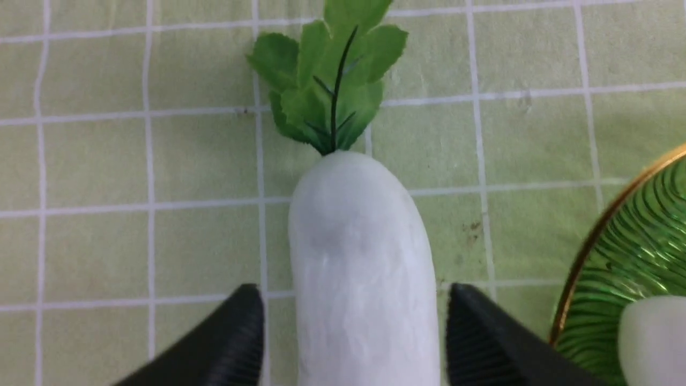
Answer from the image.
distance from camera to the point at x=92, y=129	217 millimetres
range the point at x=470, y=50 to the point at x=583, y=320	122 millimetres
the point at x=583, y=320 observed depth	179 millimetres
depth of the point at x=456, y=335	108 millimetres
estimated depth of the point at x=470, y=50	217 millimetres
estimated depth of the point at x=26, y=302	208 millimetres
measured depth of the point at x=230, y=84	218 millimetres
